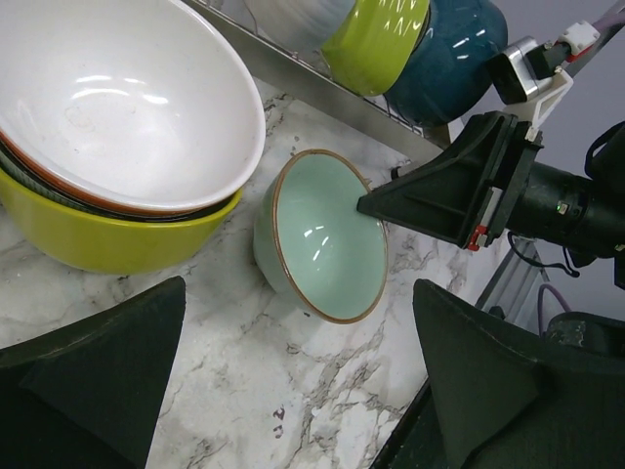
[request] For this photo, is point column 34, row 25 or point column 139, row 350 closer to the camera?
[reply] point column 139, row 350
[request] In terms of distance from the camera, does point column 306, row 28 exceed point column 161, row 376? Reply YES or NO.
[reply] YES
[request] For my depth test, please say which of point column 218, row 210 and point column 314, row 404 is the farther object.
[reply] point column 314, row 404
[request] What distance is there between point column 34, row 25 and point column 204, row 208? I need it in centimetres. Just the number.
[reply] 9.7
[request] Give the depth of point column 204, row 208 relative to the camera. I need it in centimetres. Just the number.
[reply] 17.6
[request] I'd like to know the distance between point column 306, row 28 and point column 139, row 350. I need it in centimetres. Just the number.
[reply] 22.9
[request] how far between point column 218, row 210 and point column 314, row 404
I need it in centimetres. Just the number.
[reply] 18.7
